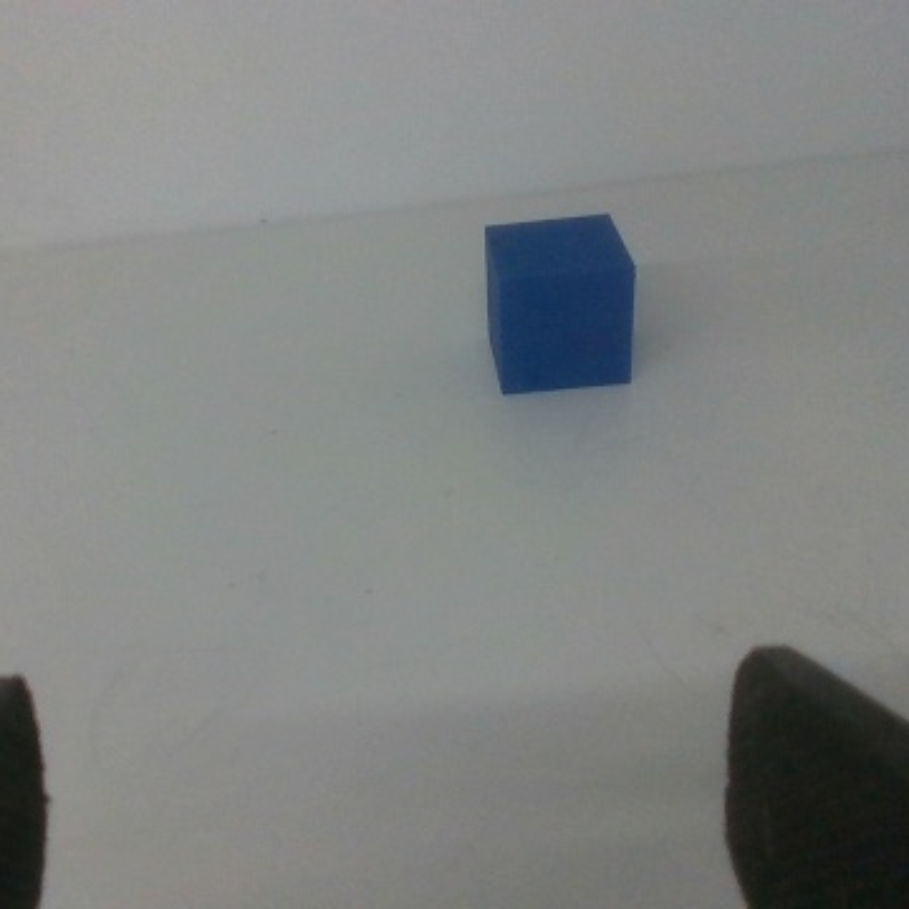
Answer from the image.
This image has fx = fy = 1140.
What's the actual width across the blue cube?
5.3 cm
Camera distance of the blue cube?
41.7 cm
